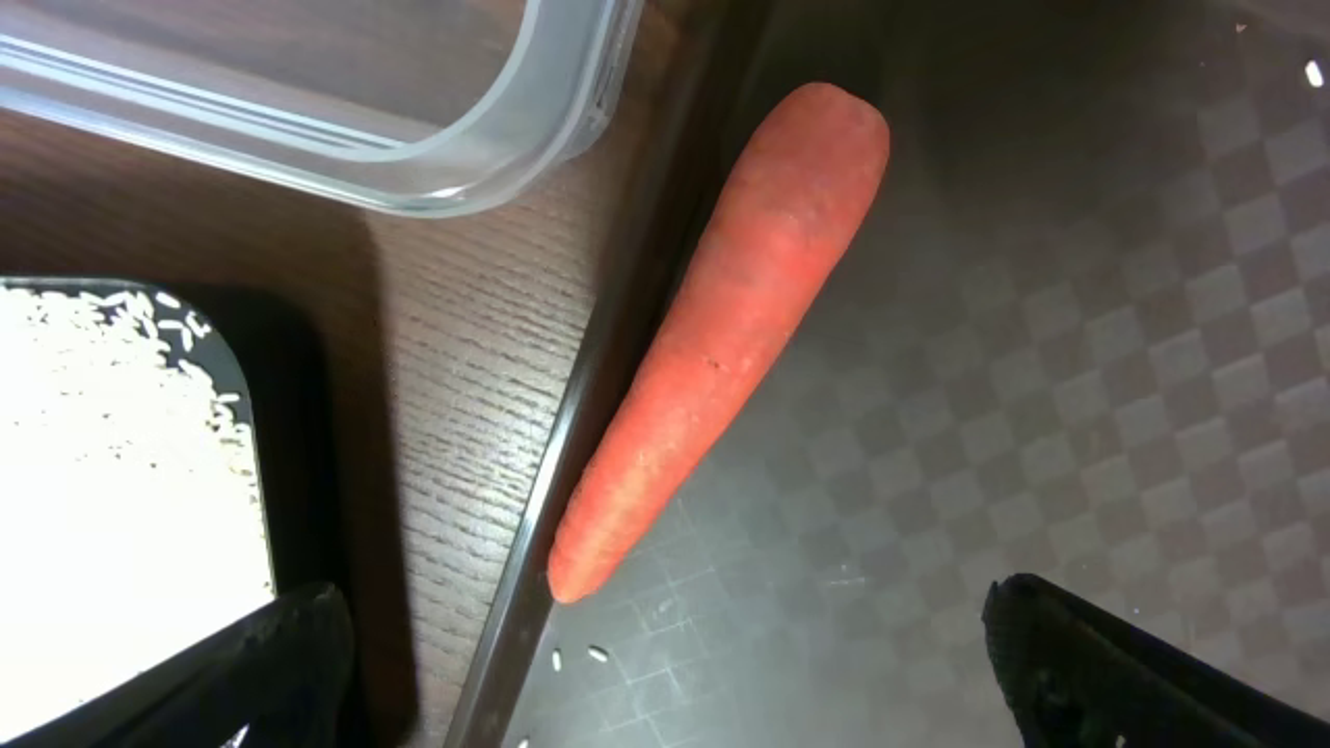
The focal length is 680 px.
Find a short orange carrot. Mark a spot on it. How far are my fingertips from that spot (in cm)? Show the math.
Where the fingertips would meet: pixel (662, 614), depth ≈ 9.5 cm
Short orange carrot: pixel (805, 177), depth ≈ 13.5 cm
Forward = object depth − fingertip depth = 13.5 − 9.5 = 4.0 cm
Right of the fingertips ≈ 2.8 cm
Down from the fingertips ≈ -7.3 cm
Straight-line distance = √(forward² + right² + down²) = √(4.0² + 2.8² + (-7.3)²) = 8.8 cm
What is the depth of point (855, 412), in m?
0.176
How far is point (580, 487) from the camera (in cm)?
16.6
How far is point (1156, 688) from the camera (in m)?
0.064
